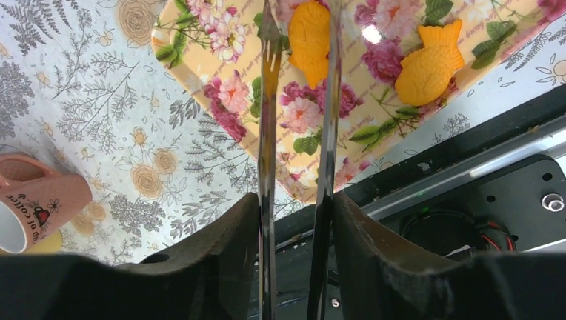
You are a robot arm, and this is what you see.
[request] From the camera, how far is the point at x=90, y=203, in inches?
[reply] 16.5 inches
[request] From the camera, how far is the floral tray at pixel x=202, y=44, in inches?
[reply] 11.2 inches
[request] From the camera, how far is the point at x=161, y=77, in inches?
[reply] 12.4 inches
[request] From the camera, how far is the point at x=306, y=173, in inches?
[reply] 11.7 inches
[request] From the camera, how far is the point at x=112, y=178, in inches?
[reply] 15.4 inches
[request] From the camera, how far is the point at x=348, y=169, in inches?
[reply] 10.9 inches
